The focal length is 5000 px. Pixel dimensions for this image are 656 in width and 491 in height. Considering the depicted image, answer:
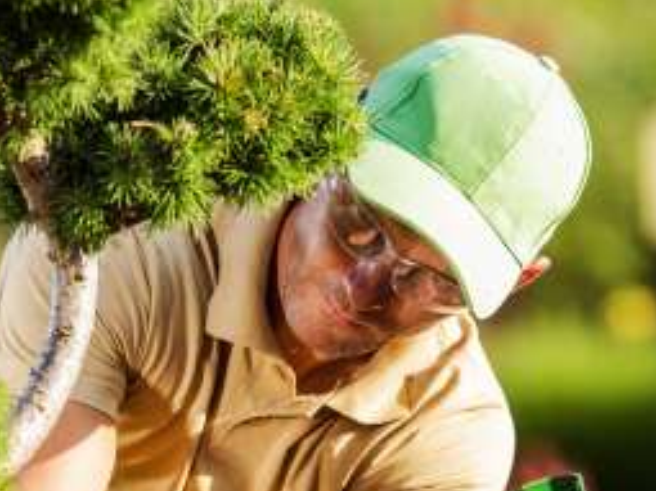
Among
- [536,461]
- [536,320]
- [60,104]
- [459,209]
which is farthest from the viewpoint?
[536,320]

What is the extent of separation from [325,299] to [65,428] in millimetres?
434

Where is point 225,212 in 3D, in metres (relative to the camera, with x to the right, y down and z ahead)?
(-0.15, -0.05, 7.50)

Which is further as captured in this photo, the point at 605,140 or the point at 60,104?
the point at 605,140

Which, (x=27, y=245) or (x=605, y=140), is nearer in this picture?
(x=27, y=245)

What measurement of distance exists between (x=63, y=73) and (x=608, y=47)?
26.8 metres

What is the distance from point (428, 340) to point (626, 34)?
82.8 ft

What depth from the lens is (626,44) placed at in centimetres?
3244

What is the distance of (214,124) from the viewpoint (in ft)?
19.3

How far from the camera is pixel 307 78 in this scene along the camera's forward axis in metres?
5.99

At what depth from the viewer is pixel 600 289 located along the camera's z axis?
31.3m

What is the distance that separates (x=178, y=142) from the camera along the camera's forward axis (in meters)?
5.81

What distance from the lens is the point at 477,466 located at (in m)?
7.54

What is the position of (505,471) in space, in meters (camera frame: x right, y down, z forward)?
(0.27, 0.35, 7.72)

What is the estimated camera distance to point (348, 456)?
7.46 m

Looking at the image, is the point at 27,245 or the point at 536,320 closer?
the point at 27,245

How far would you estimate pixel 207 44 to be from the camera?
5.97 m

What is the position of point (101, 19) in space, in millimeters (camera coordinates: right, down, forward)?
(-251, -251, 5532)

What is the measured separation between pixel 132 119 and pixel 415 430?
1643 mm

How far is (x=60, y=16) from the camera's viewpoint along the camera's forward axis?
554cm

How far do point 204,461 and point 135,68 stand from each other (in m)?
1.58

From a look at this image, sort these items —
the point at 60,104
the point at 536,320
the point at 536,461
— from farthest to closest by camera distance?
the point at 536,320 → the point at 536,461 → the point at 60,104

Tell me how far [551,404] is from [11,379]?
17.1 m
